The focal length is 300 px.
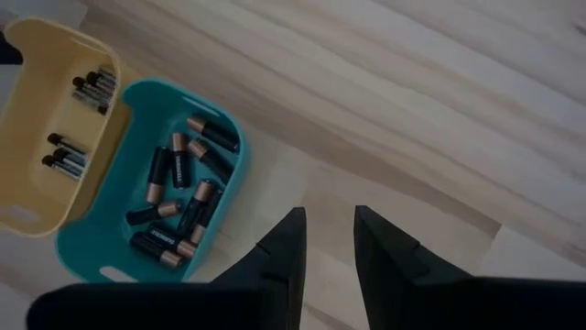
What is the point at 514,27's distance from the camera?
0.242m

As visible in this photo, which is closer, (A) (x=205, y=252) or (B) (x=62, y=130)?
(A) (x=205, y=252)

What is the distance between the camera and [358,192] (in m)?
0.253

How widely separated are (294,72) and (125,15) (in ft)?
0.568

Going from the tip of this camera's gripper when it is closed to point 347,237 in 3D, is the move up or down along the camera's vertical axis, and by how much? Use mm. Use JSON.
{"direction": "down", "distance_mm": 42}

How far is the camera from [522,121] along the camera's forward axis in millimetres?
239

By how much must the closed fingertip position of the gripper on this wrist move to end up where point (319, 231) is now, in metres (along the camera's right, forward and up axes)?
(0.010, 0.147, -0.037)

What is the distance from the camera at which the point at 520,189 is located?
238mm

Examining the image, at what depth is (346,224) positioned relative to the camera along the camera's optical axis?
0.253m

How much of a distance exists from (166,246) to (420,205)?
0.219 metres

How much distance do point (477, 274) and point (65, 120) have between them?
1.300 feet

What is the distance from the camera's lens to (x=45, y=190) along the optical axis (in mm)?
287

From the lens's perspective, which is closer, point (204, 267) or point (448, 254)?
point (448, 254)

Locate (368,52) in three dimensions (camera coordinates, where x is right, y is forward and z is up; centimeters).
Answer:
(6.2, 25.5, 9.7)

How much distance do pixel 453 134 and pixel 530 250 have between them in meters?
0.110

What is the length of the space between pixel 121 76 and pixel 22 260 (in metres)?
0.222

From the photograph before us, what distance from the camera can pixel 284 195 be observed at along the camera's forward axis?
0.260 meters

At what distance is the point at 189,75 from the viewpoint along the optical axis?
0.272m

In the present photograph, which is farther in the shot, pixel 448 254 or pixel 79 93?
pixel 79 93

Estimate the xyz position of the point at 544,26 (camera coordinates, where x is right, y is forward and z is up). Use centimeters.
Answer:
(20.1, 23.9, 11.4)

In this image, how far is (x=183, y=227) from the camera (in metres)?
0.258

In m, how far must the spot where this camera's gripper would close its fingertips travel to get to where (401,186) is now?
0.160

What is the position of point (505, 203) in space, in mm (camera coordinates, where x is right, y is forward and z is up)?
(170, 239, -30)

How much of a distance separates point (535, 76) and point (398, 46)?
11.1cm

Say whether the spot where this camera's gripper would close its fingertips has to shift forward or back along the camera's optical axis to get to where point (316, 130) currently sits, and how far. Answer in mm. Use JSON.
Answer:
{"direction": "forward", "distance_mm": 149}
